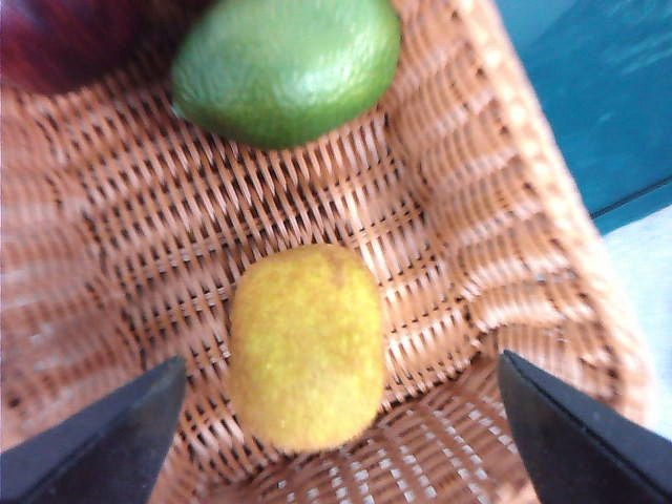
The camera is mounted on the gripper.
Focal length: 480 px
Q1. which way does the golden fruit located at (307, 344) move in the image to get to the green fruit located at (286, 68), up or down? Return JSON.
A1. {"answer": "up"}

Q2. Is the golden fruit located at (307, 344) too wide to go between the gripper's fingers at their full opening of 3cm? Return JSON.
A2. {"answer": true}

